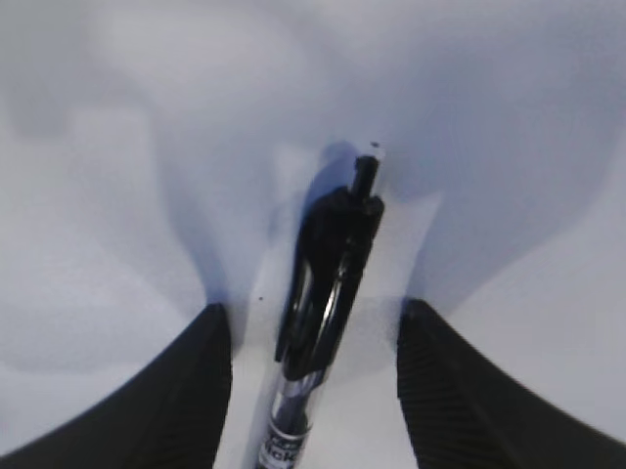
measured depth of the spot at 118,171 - 3.9 in
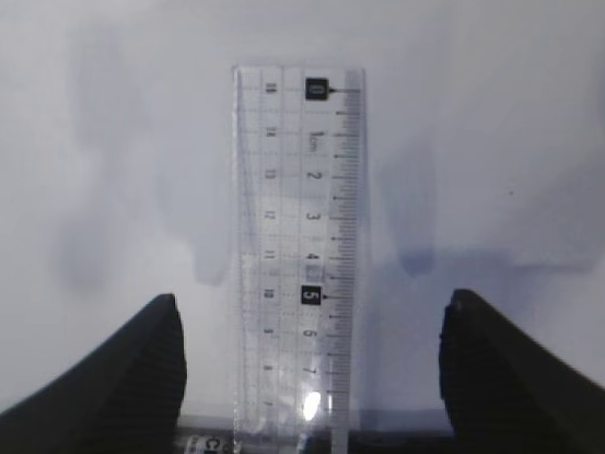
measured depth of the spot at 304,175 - 5.0 in
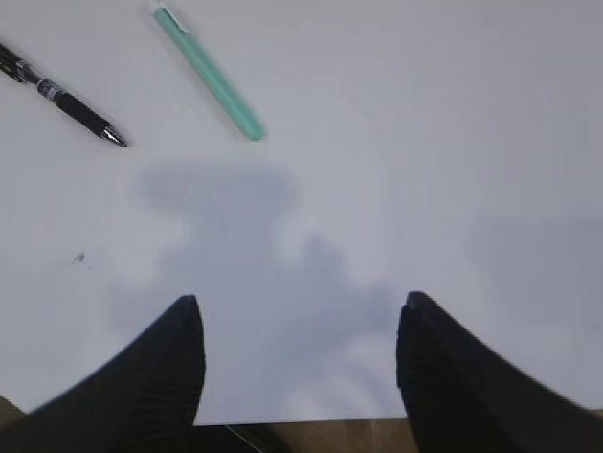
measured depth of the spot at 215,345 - 10.9 in
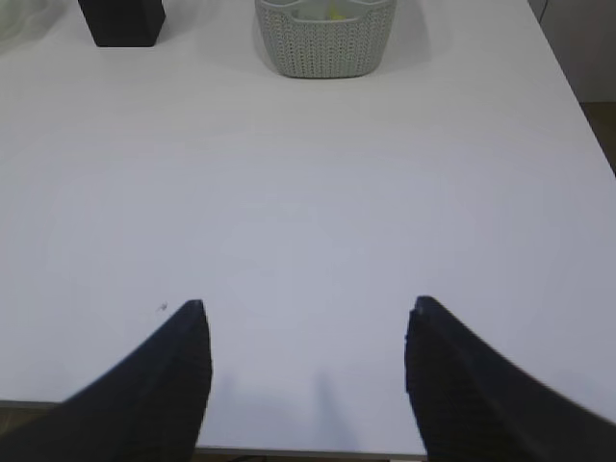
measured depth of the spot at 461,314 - 14.0 in
